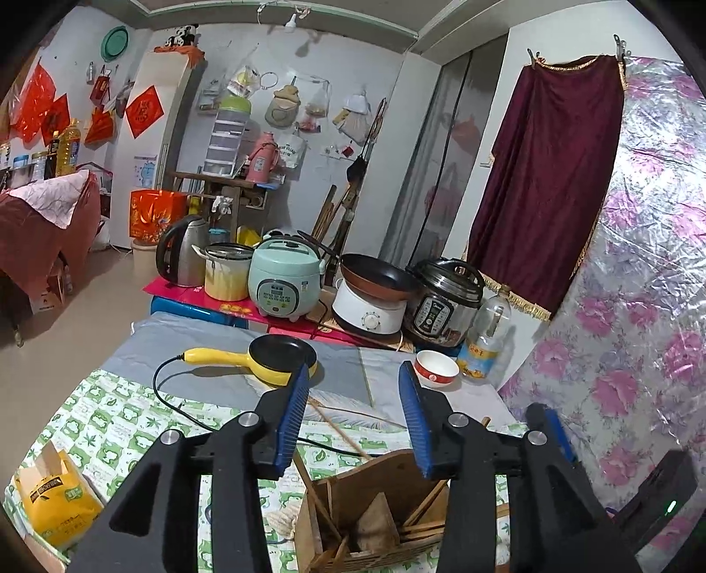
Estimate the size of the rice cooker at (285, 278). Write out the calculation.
Real size ~ 23.4 cm
Edges: (277, 316), (294, 236)
Size in the image = sqrt((294 - 277)**2 + (316 - 236)**2) = 82 px
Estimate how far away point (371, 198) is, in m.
2.01
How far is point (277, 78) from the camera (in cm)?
157.1
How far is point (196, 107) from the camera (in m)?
1.52
